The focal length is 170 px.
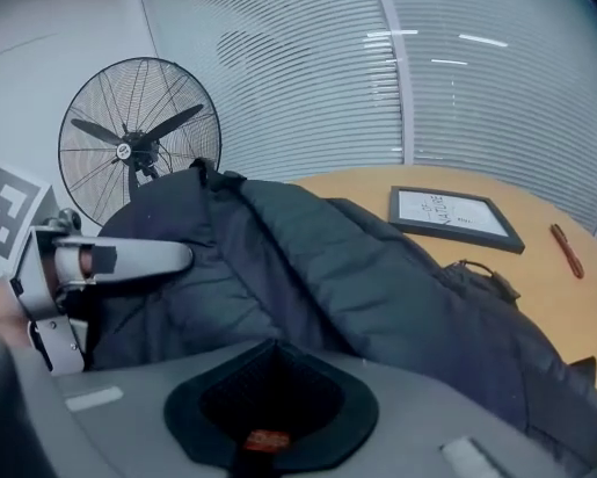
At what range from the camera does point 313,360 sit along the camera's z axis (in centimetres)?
7.5

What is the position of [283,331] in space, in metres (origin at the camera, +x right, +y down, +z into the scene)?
(-0.009, 0.060, 0.104)

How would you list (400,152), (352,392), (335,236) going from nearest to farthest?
(352,392) < (335,236) < (400,152)

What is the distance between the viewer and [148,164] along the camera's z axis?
579mm

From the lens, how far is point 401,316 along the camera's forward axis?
82 mm

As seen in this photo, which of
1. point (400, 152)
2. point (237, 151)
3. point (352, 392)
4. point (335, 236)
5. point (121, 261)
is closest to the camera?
point (352, 392)

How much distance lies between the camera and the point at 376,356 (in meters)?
0.07

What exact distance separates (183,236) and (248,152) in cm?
77.7

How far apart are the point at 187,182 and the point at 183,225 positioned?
4.7 centimetres

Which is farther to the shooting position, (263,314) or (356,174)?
(356,174)

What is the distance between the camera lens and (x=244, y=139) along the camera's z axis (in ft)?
2.44

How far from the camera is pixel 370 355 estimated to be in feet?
0.23

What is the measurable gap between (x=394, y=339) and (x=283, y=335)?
0.07m

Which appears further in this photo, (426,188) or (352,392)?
(426,188)

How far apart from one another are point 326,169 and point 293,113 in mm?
259

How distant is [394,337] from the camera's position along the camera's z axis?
0.07m

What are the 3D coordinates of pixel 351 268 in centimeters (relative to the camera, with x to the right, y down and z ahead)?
(3.7, 2.0, 11.8)

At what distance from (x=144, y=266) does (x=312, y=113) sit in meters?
0.72

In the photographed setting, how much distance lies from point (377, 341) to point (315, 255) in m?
0.07

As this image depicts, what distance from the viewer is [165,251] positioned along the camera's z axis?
0.346 feet

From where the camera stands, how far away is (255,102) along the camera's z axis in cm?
62.8

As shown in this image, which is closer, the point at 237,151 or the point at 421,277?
the point at 421,277

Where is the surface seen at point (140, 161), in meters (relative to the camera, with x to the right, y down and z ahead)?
(-0.640, -0.343, 0.534)
